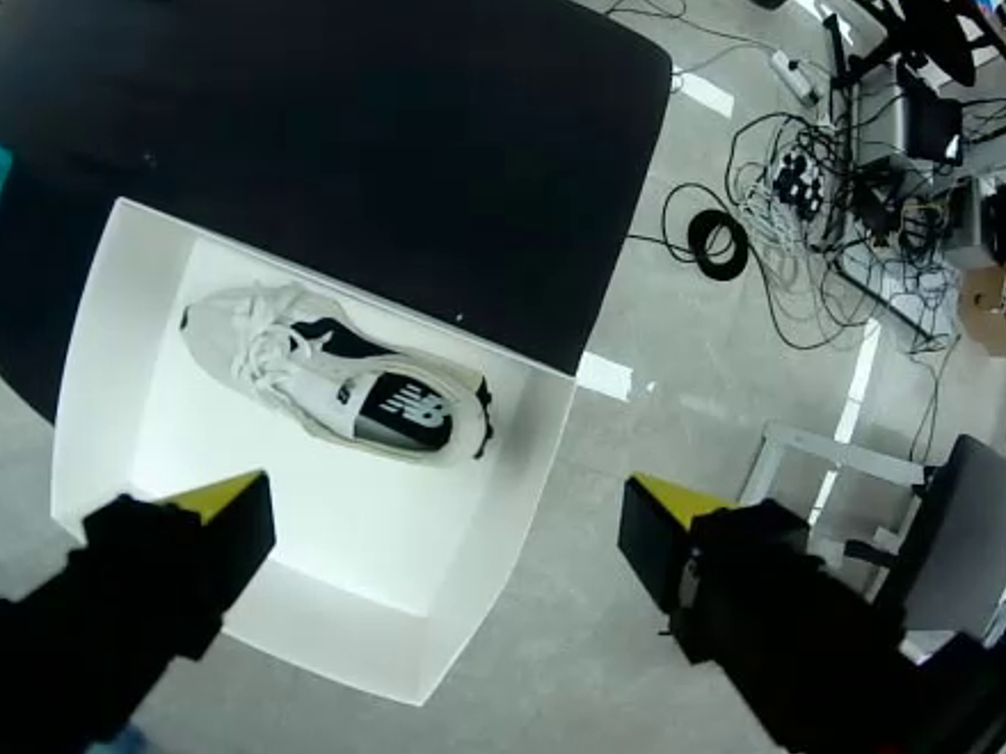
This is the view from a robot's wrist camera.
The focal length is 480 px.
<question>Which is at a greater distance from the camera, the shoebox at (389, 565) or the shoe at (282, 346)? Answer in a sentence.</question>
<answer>Of the two, the shoebox at (389, 565) and the shoe at (282, 346), the farther is the shoebox.</answer>
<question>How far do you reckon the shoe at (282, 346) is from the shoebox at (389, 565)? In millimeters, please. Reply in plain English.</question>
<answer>Straight-line distance, the shoe at (282, 346) to the shoebox at (389, 565): 251 mm.</answer>
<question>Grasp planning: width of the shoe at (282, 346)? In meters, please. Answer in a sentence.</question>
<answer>The shoe at (282, 346) is approximately 0.091 m in width.</answer>
